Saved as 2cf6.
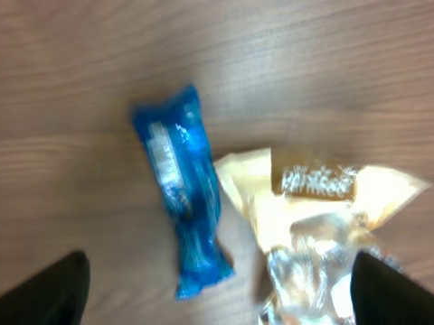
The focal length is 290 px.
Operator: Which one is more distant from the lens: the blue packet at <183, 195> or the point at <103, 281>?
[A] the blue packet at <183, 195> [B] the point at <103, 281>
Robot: B
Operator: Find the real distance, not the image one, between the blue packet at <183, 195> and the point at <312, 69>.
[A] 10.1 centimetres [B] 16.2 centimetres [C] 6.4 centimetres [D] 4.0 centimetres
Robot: B
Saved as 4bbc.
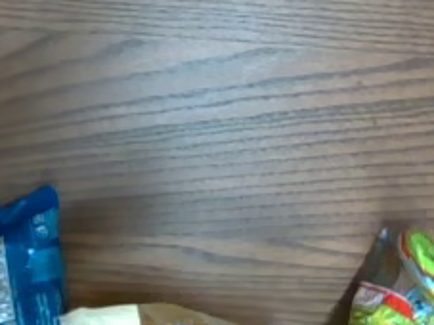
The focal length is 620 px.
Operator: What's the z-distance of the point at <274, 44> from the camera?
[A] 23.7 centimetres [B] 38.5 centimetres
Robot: B
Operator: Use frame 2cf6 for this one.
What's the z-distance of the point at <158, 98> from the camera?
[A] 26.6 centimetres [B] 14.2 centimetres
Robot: A
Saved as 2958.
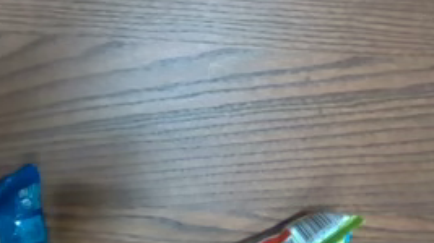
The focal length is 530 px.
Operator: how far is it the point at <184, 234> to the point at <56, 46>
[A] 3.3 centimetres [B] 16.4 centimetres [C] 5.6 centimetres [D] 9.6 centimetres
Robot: B
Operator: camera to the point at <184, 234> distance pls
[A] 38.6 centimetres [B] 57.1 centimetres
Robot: A
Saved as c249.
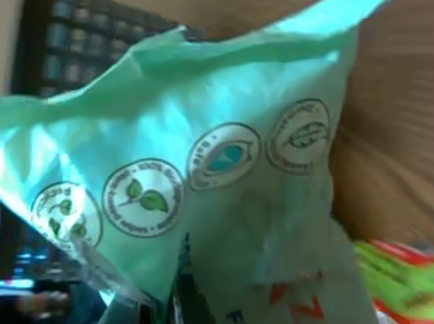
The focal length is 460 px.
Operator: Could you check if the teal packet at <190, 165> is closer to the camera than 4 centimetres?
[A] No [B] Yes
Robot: A
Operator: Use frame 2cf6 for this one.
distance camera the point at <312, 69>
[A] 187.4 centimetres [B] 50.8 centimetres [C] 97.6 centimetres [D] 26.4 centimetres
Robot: D
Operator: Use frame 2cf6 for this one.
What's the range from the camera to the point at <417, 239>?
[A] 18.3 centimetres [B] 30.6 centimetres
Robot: B
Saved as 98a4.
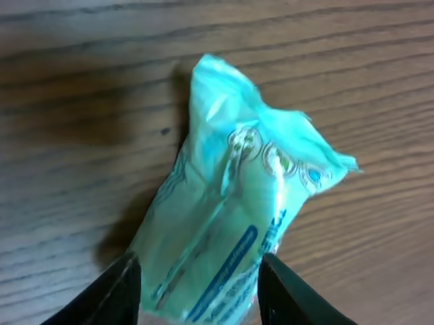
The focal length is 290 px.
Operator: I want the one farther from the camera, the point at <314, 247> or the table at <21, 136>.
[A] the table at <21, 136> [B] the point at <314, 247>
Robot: B
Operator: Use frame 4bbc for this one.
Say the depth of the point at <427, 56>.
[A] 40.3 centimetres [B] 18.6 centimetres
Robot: A
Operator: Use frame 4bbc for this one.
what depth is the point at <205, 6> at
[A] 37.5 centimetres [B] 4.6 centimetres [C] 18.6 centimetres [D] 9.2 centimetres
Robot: A
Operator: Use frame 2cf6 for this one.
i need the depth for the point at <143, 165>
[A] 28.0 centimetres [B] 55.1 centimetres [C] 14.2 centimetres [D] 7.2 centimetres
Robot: A
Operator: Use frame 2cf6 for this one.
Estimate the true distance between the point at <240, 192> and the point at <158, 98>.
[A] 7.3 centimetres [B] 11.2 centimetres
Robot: B
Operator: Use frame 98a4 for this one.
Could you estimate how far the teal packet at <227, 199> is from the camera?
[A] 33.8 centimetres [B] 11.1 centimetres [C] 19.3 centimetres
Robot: B
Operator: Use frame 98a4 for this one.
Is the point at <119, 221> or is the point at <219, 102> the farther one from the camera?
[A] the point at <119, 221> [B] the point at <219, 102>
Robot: A
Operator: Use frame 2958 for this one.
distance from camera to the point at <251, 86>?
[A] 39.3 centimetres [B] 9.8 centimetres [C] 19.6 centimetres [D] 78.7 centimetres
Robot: A
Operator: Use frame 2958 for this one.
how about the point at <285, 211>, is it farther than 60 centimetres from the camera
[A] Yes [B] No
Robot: B
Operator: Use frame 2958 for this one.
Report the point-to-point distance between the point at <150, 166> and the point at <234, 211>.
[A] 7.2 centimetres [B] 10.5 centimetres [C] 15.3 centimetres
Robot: A
